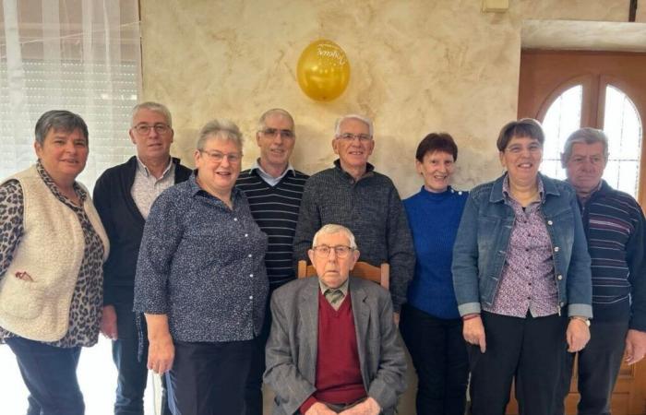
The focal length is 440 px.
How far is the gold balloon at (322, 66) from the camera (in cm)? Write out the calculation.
Opposite edges: (322, 39), (322, 101)
True size ~ 33.1 cm
Size in pixels = 101 - 39 = 62 px
Depth = focal length * true size / size in pixels = 440 * 33.1 / 62 = 234.9 cm
